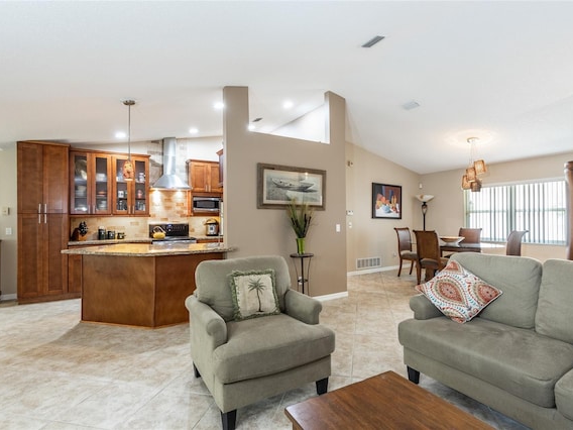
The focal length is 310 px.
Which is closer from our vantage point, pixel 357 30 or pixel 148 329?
pixel 357 30

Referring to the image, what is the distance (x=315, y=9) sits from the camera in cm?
256

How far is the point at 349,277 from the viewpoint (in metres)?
6.56

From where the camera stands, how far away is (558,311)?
1.94 m

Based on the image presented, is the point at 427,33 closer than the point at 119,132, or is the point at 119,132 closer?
the point at 427,33

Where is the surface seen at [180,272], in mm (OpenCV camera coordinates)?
(-1298, 698, 3821)

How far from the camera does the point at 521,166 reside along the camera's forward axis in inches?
241

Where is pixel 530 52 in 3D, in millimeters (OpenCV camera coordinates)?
(2562, -1702, 3160)

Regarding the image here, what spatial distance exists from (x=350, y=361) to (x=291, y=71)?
325 centimetres

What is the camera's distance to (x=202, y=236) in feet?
21.5

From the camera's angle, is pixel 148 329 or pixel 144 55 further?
pixel 148 329

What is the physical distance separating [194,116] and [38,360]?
367 centimetres

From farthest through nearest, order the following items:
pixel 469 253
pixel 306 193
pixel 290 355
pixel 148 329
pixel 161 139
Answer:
pixel 161 139 > pixel 306 193 > pixel 148 329 > pixel 469 253 > pixel 290 355

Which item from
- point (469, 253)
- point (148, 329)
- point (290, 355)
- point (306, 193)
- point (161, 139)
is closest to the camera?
point (290, 355)

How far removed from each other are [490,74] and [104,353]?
202 inches

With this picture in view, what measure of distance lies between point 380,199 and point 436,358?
554cm

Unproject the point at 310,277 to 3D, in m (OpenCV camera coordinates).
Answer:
(0.37, 0.95, 4.71)

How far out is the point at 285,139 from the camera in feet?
14.9

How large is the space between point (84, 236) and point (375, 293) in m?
5.16

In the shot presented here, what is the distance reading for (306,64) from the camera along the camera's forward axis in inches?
141

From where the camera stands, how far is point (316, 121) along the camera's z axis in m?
5.33

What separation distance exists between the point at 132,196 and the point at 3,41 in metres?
3.44

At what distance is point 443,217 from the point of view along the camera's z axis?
7.46m
